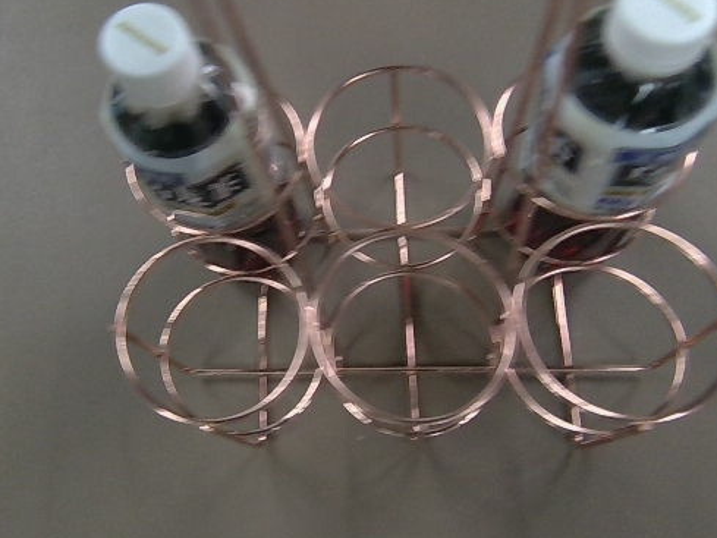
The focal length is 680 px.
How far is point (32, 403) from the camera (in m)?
0.42
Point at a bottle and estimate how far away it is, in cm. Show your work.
Position in the image: (644, 96)
Edges: (564, 41), (700, 138)
Apparent size = √((700 - 564)² + (138 - 41)²) = 167 px
True size ≈ 7.0 cm
Distance from the camera = focal length × true size / apparent size = 680 × 7.0 / 167 = 28.5 cm
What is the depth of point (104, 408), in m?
0.42
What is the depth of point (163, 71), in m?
0.28
